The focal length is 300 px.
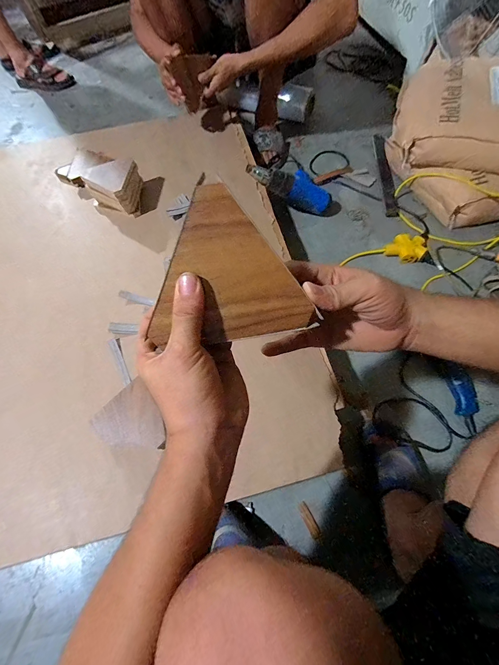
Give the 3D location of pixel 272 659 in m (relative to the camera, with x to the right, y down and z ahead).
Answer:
(0.011, 0.162, 0.146)

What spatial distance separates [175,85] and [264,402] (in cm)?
89.9

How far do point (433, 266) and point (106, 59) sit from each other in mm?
1864

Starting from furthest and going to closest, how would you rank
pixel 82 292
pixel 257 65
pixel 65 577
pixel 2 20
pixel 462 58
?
pixel 2 20 > pixel 462 58 > pixel 257 65 > pixel 82 292 > pixel 65 577

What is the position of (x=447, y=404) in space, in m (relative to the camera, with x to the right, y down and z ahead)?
(0.461, 0.168, 0.688)

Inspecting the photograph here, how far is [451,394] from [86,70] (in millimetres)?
2063

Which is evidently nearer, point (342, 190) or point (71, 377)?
point (71, 377)

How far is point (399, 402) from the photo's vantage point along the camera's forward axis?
0.691m

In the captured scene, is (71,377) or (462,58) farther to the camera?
(462,58)

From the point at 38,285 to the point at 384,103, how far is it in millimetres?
1435

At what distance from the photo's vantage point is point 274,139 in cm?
106.4

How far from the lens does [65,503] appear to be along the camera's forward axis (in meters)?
0.534

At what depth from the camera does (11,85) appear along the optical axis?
1372 millimetres

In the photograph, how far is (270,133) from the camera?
1064 mm

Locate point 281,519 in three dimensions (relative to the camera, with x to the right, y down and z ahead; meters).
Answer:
(0.065, 0.375, 0.591)

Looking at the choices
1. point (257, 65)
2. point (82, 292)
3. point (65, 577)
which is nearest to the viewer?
point (65, 577)

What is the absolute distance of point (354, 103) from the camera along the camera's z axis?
118.3cm

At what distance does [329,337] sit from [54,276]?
724 mm

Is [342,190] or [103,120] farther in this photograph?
[103,120]

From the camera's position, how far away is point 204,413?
228 millimetres

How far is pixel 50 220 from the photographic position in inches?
33.91

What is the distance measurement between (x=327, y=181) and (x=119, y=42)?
5.022 feet

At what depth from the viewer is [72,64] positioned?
57.02 inches
